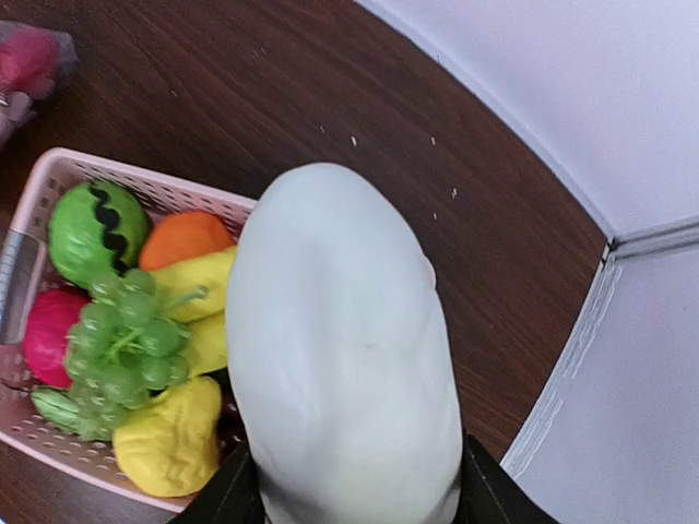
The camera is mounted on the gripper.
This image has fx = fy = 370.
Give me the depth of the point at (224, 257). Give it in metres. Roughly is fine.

0.20

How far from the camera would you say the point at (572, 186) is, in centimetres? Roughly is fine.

42

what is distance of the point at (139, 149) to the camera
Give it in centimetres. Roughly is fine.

29

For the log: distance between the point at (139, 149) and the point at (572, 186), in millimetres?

496

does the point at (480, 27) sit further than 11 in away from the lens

yes

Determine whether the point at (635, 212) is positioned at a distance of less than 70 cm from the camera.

yes

